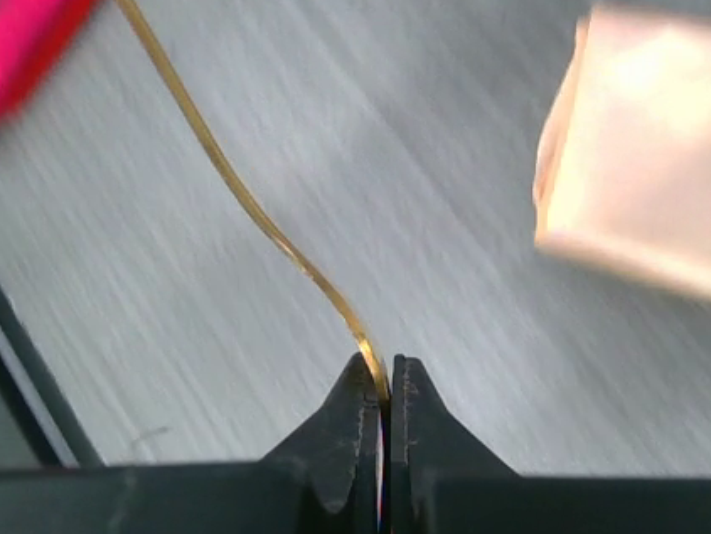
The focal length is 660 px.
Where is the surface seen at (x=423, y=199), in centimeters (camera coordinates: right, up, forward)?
(2.7, 2.6, 25.6)

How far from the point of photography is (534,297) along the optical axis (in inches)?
9.42

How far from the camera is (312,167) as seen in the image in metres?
0.278

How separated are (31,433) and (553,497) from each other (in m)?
0.396

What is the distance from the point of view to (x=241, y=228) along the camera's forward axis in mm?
296

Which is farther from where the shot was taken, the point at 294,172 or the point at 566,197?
the point at 294,172

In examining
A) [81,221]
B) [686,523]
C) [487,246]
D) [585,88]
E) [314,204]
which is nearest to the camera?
[686,523]

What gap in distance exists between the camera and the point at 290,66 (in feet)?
0.915

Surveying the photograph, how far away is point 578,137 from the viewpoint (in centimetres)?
20.0

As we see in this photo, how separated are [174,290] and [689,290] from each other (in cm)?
22.3

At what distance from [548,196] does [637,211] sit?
0.027 m

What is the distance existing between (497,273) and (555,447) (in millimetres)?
68

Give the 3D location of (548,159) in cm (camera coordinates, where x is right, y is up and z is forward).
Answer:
(6.8, 3.8, 22.8)

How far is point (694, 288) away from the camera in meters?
0.195

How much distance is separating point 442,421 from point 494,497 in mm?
67

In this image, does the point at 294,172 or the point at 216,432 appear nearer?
the point at 294,172

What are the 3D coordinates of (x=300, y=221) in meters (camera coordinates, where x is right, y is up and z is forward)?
(-0.023, 0.019, 0.282)

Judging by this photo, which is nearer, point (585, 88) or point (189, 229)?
point (585, 88)

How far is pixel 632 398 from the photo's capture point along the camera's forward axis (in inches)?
8.90

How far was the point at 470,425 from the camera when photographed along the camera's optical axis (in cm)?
25.4

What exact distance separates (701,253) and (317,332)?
0.155 m

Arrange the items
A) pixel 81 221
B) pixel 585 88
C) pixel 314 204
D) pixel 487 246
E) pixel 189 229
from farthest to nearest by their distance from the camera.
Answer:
pixel 81 221
pixel 189 229
pixel 314 204
pixel 487 246
pixel 585 88

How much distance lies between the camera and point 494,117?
24.2cm
